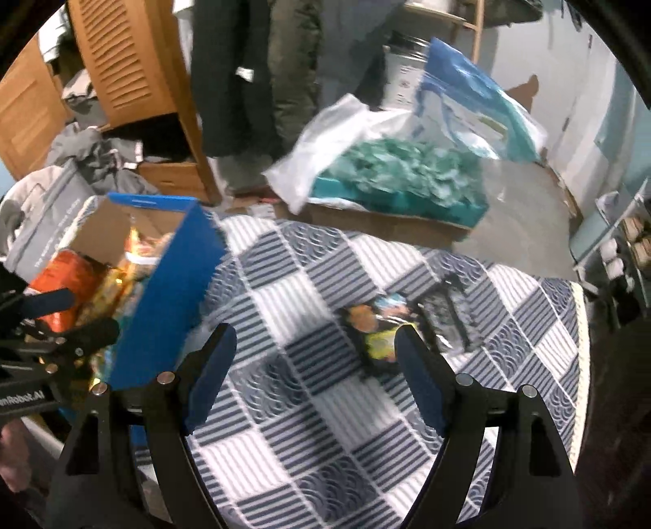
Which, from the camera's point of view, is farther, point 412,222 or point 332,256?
point 412,222

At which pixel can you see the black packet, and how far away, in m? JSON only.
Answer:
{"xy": [379, 326], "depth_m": 0.272}

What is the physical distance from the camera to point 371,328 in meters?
0.271

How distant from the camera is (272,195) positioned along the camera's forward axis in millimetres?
806

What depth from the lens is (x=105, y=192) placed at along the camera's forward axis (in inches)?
26.71

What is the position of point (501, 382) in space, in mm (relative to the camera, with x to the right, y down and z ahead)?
(252, 162, 242)

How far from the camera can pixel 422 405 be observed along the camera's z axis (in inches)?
2.96

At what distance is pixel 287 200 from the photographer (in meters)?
0.484

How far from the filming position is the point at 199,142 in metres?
0.688

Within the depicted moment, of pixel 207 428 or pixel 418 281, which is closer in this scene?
pixel 207 428

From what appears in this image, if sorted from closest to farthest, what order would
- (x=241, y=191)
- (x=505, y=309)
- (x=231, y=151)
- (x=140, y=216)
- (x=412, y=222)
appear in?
(x=505, y=309) < (x=140, y=216) < (x=412, y=222) < (x=231, y=151) < (x=241, y=191)

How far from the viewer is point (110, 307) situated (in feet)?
0.873

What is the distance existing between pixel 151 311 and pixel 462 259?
396mm

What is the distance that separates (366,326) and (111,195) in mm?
442

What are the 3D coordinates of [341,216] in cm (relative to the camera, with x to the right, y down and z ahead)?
(5.1, -9.1, 48.7)

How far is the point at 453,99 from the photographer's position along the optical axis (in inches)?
11.06

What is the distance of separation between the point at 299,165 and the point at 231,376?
372mm

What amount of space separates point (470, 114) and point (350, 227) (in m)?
0.325
